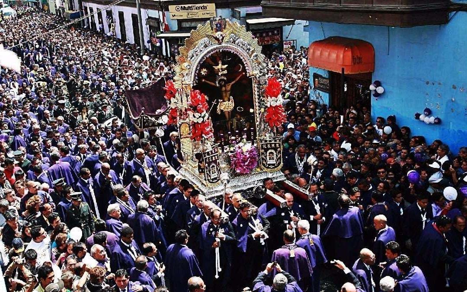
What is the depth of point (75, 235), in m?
7.73
